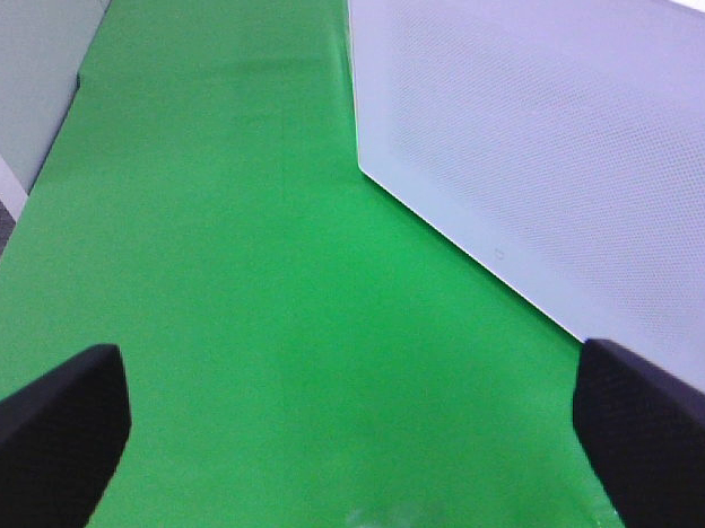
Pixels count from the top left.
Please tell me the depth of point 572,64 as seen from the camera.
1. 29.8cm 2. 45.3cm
1. 29.8cm
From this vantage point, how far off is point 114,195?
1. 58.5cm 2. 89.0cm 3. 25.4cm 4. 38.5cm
1. 58.5cm
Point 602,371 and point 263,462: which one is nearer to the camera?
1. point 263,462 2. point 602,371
2. point 602,371
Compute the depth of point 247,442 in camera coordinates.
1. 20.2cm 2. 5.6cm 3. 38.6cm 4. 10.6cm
3. 38.6cm
